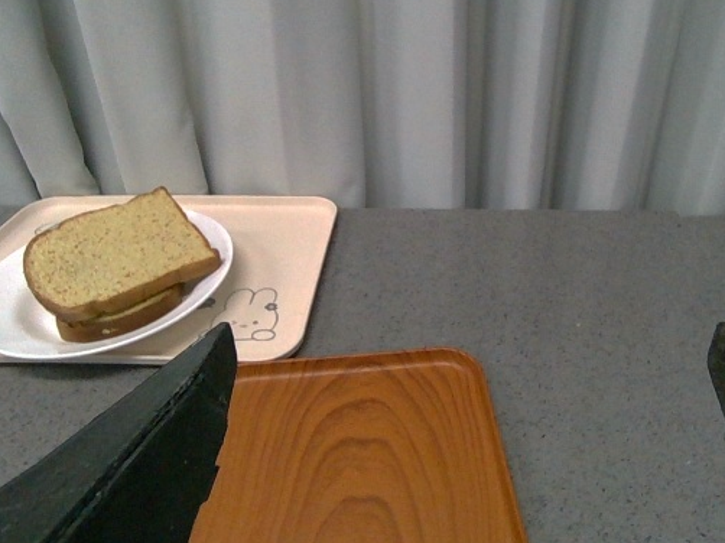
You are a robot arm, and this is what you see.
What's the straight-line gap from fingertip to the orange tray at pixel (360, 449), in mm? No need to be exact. 342 mm.
